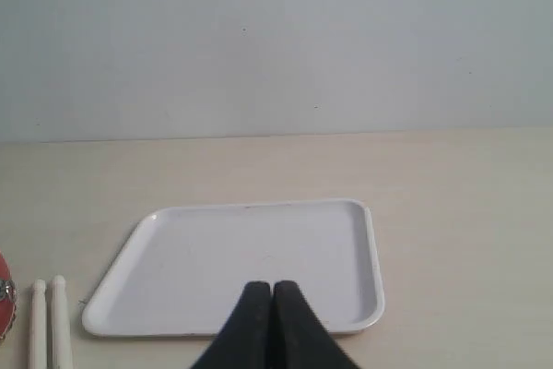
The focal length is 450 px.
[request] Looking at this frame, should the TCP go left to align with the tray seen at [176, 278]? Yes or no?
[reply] yes
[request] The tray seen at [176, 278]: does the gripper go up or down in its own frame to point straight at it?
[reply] down
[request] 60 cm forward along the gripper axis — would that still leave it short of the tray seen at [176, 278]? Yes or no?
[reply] no
